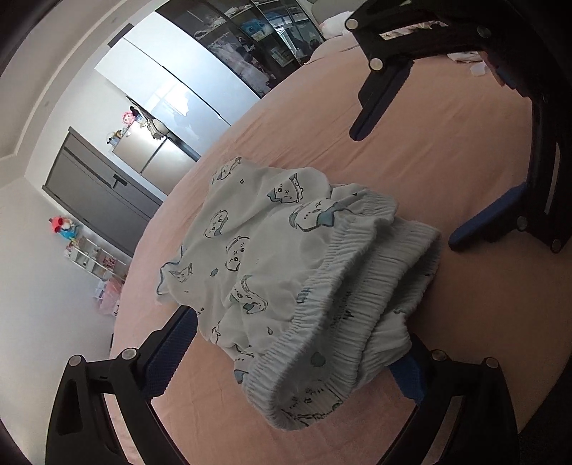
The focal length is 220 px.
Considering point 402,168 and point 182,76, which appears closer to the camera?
point 402,168

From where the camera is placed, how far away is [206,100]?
1638mm

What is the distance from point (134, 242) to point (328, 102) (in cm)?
285.8

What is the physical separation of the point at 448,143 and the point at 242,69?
2.251 metres

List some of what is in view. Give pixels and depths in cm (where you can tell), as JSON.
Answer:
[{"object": "dark glass cabinet", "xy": [250, 47]}, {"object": "pink bed sheet", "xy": [411, 142], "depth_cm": 16.6}, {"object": "grey cabinet", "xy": [103, 200], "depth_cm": 199.3}, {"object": "toy shelf", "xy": [95, 257], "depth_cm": 181.7}]

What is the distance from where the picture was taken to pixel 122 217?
219.4cm

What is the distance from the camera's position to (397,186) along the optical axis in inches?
6.09

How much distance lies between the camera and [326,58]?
2.460 ft

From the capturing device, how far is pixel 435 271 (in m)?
0.103

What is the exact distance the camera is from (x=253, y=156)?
437 mm

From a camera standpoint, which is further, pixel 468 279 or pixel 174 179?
pixel 174 179

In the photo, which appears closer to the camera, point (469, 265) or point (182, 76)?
point (469, 265)

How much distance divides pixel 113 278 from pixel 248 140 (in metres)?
2.003

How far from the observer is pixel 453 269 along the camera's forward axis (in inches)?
3.80

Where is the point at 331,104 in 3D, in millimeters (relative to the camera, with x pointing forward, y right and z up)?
(336, 90, 257)

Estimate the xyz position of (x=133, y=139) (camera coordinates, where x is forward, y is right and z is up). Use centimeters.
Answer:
(157.3, -140.4, 101.4)

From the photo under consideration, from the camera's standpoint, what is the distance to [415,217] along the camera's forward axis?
131 mm

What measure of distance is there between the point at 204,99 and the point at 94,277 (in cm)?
211.9
